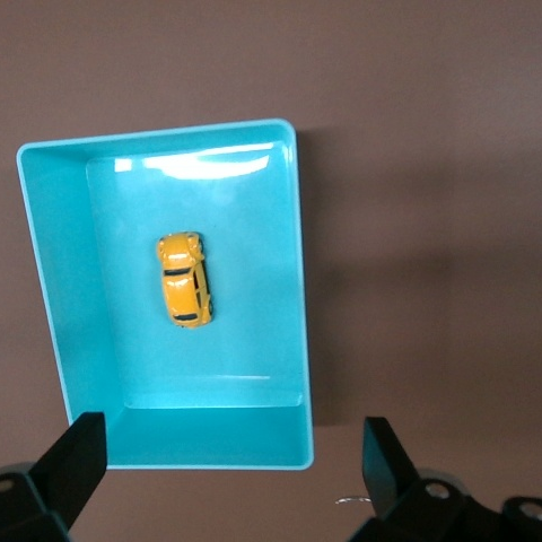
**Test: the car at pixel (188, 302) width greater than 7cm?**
No

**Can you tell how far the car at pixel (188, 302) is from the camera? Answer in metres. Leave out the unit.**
0.459

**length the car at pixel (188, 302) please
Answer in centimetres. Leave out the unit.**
10.3

